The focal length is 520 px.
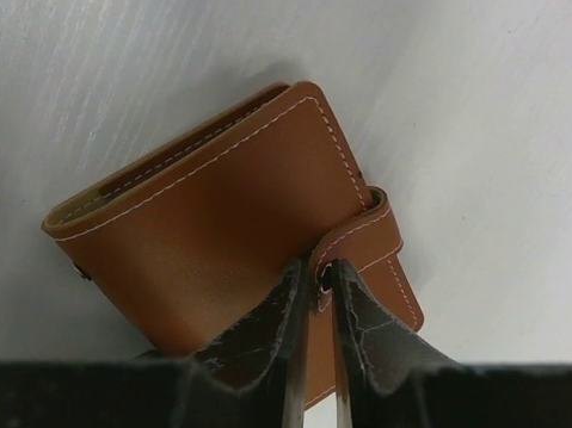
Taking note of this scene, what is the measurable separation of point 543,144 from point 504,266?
0.173 ft

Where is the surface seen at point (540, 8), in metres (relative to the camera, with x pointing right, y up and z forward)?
(0.079, 0.064, 0.153)

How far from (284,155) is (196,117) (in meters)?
0.026

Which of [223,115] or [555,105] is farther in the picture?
[555,105]

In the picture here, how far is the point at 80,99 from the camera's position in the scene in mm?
127

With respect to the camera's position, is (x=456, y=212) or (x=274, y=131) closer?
(x=274, y=131)

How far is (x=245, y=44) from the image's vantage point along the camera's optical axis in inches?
5.22

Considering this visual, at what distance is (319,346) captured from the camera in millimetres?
169

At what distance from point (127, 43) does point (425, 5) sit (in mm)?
81

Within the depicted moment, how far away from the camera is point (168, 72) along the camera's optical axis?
0.427 ft

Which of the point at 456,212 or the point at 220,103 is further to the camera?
the point at 456,212

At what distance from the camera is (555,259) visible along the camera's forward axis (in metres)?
0.212

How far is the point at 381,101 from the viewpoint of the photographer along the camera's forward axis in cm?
15.2

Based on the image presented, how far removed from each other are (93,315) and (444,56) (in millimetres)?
130

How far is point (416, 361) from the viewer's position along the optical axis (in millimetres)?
76

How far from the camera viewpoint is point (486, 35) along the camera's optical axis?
0.498 feet

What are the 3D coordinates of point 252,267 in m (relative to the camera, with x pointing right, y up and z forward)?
(-0.009, -0.015, 0.145)

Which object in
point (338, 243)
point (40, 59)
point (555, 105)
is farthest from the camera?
point (555, 105)

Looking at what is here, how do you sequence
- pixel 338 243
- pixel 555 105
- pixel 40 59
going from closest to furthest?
pixel 40 59
pixel 338 243
pixel 555 105

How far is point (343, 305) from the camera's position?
10.9cm

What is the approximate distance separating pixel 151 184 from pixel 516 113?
0.121m

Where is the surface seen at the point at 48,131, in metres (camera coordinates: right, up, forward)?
(-0.057, 0.020, 0.128)

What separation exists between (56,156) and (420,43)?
4.07 inches
